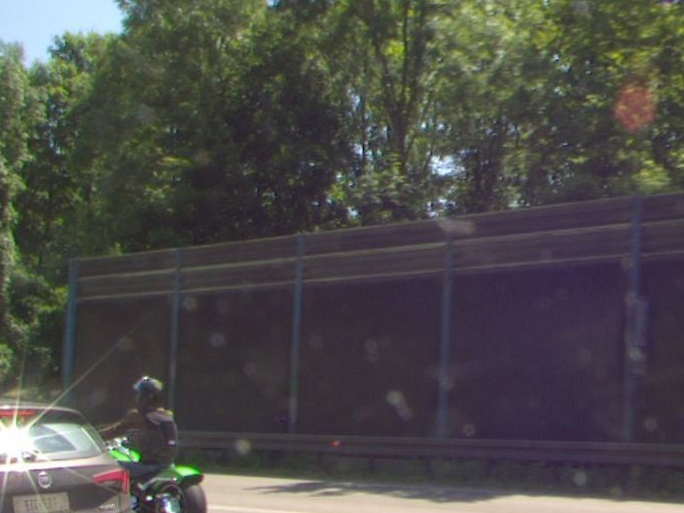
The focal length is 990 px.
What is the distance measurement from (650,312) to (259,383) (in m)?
9.53

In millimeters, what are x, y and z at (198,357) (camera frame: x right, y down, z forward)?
(-3162, 2256, 23715)

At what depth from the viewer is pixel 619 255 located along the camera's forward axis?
16.6 metres

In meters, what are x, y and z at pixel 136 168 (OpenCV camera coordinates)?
(-5.94, -2.46, 32.45)

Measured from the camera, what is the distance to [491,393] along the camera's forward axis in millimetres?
17956

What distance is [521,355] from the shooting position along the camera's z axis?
57.8ft

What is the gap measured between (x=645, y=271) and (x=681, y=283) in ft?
2.30

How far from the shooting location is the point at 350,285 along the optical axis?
68.1 ft

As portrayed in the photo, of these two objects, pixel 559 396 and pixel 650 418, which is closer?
pixel 650 418

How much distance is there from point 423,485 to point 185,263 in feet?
33.3

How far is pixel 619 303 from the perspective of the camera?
16.4 metres

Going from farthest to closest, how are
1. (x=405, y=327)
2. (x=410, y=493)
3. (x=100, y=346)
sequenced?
(x=100, y=346) → (x=405, y=327) → (x=410, y=493)

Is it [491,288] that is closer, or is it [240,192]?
[491,288]

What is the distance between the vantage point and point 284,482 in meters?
17.4

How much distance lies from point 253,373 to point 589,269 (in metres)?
8.57

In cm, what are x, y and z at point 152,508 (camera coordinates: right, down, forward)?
(-124, 162, 685)

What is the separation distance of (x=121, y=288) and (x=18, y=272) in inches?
1041

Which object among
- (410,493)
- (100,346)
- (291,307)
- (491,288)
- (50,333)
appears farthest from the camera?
(50,333)

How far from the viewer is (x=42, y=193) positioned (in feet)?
200

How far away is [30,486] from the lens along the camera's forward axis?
617 cm

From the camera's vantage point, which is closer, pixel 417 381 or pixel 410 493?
pixel 410 493

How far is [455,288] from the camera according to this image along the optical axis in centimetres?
1886

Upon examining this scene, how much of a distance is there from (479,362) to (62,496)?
499 inches
